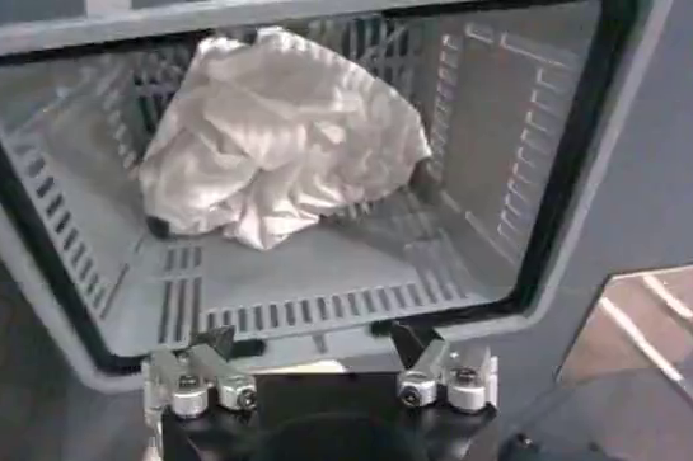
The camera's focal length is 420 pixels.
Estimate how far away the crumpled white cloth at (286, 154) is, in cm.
46.6
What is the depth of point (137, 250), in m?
0.492
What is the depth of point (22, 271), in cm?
31.4
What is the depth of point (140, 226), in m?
0.503
